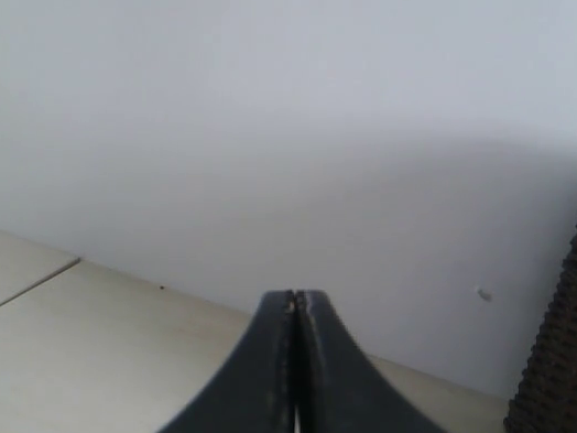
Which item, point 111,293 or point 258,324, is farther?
point 111,293

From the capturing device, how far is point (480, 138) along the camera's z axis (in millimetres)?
604

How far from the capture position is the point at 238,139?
67.0 centimetres

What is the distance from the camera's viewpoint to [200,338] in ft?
2.147

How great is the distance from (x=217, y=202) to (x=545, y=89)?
40.5cm

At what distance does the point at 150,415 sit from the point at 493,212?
1.389ft

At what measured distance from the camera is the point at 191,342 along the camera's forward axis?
64.1 cm

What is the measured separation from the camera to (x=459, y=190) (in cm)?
62.8

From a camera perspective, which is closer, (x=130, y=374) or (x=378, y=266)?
(x=130, y=374)

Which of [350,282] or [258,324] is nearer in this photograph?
[258,324]

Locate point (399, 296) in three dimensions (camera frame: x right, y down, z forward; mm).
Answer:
(139, 100, 687)

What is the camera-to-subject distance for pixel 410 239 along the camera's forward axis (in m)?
0.660

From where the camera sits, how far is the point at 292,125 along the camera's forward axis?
649mm

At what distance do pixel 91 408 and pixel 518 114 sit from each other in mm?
516

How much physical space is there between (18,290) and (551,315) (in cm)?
60.0

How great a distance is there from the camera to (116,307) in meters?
0.675

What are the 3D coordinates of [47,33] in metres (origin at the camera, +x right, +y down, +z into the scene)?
(-0.306, -0.233, 0.685)

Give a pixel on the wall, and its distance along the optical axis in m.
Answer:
(270,111), 0.650 m
